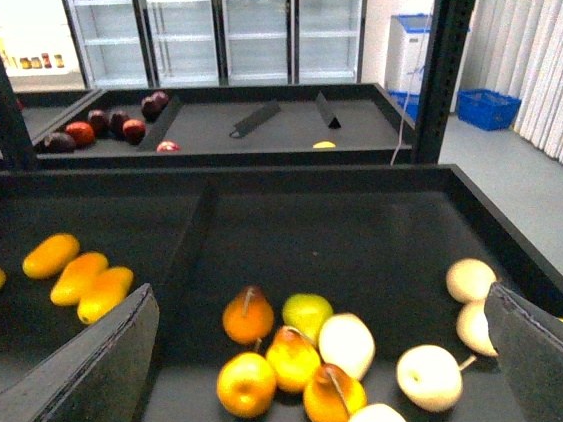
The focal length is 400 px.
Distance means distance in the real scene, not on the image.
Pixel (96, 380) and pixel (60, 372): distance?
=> 0.3 inches
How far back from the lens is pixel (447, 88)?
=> 37.4 inches
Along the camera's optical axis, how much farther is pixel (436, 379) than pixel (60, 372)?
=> 16.3 inches
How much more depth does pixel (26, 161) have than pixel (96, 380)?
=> 38.6 inches
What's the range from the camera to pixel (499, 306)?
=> 3.7 inches
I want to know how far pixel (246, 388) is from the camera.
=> 19.0 inches
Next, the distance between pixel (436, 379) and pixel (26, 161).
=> 43.2 inches
